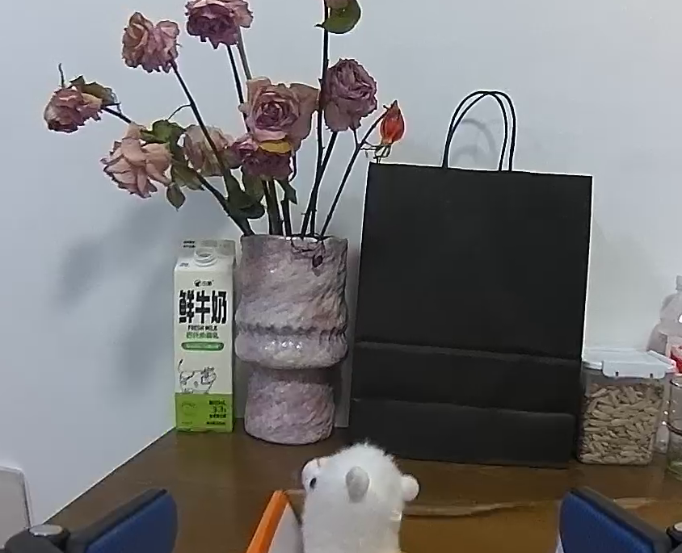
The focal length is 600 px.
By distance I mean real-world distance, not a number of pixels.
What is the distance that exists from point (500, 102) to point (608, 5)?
222 millimetres

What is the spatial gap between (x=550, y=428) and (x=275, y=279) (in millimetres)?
348

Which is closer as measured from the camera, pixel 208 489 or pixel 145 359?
pixel 208 489

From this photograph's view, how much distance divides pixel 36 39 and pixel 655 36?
92.8cm

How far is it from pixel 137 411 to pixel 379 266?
43.7 centimetres

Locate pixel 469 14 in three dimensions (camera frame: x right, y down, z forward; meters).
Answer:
(0.164, -0.349, 0.734)

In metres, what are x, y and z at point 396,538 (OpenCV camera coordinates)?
(0.030, 0.147, 0.316)

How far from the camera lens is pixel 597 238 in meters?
0.720

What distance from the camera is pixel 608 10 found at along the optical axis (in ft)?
2.298

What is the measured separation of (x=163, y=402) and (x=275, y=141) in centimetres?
44.5

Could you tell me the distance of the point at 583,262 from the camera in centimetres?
61.5

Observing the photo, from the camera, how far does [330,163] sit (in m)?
0.759

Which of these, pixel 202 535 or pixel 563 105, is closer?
pixel 202 535

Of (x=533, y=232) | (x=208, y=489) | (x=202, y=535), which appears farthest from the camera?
(x=533, y=232)

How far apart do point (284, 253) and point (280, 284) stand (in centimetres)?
3.4

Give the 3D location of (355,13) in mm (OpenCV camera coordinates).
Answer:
(11, -242, 517)

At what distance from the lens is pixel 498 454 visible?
63.5 centimetres

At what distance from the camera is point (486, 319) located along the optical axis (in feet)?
2.108

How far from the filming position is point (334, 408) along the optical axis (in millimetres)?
714

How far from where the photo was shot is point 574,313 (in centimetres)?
62.0

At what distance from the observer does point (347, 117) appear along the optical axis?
1.969ft

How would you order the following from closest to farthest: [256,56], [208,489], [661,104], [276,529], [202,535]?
[276,529] → [202,535] → [208,489] → [661,104] → [256,56]
